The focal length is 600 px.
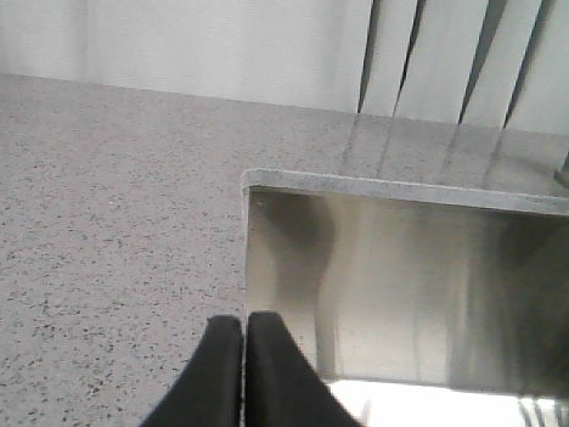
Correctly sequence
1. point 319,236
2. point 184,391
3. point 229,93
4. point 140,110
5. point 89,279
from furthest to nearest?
point 229,93 → point 140,110 → point 319,236 → point 89,279 → point 184,391

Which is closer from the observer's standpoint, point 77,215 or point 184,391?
point 184,391

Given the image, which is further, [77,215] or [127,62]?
[127,62]

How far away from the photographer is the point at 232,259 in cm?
33.6

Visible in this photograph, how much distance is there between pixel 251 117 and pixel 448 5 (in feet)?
0.690

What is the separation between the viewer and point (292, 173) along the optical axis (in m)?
0.463

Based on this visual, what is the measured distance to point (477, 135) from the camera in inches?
24.12

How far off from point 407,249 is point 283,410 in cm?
42.6

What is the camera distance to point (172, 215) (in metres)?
0.370

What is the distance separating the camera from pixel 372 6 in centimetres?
57.7

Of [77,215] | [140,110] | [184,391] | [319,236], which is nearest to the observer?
[184,391]

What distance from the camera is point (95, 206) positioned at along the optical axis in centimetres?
36.5

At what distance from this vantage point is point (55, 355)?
0.247 metres

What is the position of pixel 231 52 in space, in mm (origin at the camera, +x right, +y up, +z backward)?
(-53, 157, -583)

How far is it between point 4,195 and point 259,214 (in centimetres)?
18.6

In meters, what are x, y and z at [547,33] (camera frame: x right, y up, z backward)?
(0.250, 0.172, -0.597)

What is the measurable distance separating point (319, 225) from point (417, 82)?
21.6 cm

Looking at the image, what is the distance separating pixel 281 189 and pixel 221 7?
8.21 inches

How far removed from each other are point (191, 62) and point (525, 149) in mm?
335

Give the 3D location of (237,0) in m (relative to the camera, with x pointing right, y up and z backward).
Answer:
(-0.045, 0.200, -0.563)

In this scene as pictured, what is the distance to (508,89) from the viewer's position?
62.1cm

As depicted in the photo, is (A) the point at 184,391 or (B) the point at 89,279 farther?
(B) the point at 89,279

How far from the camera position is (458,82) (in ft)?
2.006
